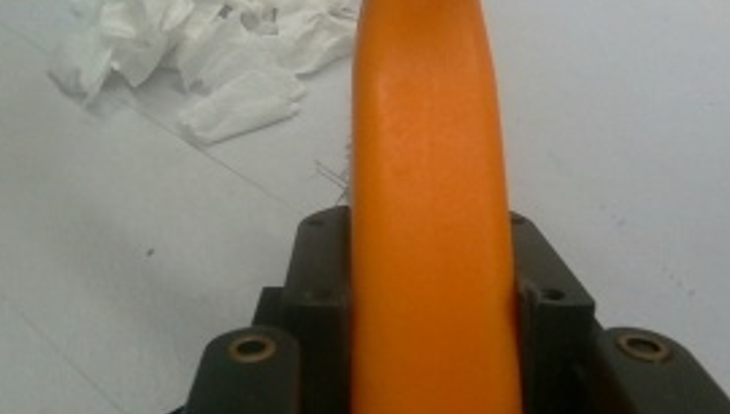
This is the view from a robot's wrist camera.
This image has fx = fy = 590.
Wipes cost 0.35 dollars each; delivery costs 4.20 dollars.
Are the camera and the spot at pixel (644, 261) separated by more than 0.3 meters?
no

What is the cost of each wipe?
0.35 dollars

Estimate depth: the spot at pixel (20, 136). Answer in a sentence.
The spot at pixel (20, 136) lies at roughly 0.253 meters from the camera.

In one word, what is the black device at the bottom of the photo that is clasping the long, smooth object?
Gripper

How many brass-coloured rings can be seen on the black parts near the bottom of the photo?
There are two brass-coloured rings.

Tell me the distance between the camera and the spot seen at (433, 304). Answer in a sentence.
The range from the camera to the spot seen at (433, 304) is 0.080 meters.

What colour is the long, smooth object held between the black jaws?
Orange

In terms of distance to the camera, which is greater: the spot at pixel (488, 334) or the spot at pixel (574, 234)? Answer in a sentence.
Of the spot at pixel (488, 334) and the spot at pixel (574, 234), the camera is farther from the spot at pixel (574, 234).

